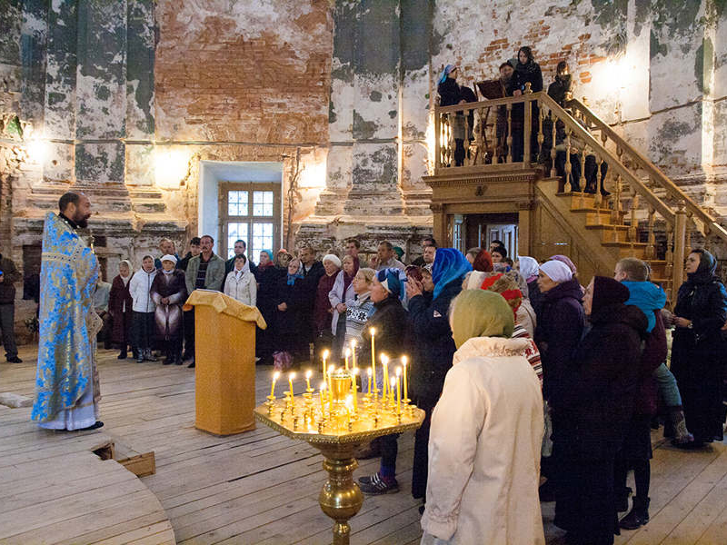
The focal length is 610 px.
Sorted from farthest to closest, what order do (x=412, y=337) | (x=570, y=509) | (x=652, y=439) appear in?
(x=652, y=439)
(x=412, y=337)
(x=570, y=509)

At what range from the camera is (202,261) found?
321 inches

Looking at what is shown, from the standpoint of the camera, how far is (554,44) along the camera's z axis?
31.3 feet

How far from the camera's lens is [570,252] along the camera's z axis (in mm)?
7035

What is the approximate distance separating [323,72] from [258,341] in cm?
511

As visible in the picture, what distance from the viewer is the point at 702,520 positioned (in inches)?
147

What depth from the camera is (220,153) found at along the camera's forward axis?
34.5ft

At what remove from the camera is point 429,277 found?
4.23 meters

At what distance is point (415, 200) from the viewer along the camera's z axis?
10120 mm

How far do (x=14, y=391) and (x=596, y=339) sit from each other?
5875mm

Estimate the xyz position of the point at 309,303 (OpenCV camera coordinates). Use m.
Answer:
(-0.69, 0.40, 7.80)

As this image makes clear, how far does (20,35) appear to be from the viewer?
9952 millimetres

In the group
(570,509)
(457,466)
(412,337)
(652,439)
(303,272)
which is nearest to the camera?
(457,466)

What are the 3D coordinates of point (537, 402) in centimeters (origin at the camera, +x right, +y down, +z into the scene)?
(67, 50, 234)

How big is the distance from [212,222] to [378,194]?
3133mm

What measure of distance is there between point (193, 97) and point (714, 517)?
9.63 meters

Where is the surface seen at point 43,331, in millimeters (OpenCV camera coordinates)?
(-2380, 442, 4520)

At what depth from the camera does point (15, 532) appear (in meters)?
2.93

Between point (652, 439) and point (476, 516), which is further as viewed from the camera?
point (652, 439)

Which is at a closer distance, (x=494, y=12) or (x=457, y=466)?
(x=457, y=466)

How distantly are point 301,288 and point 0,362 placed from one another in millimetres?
4235

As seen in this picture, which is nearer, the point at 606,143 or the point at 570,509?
the point at 570,509

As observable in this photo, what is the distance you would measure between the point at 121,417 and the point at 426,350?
326 cm
